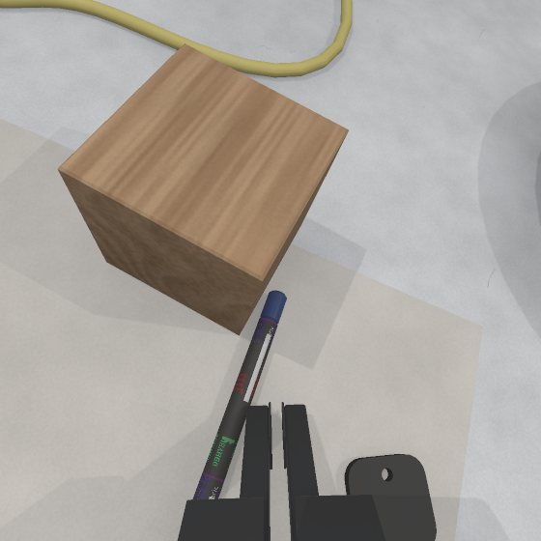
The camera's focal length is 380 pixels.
The lateral and vertical move bringing the gripper in line with the pen is 1.2 centimetres left and 0.7 centimetres up.
The straight-line distance between the gripper tips and the key is 4.7 centimetres.
For a straight-on approach to the block, shift the end effector 1.9 centimetres left and 7.7 centimetres up.
The pen is at a depth of 12.6 centimetres.
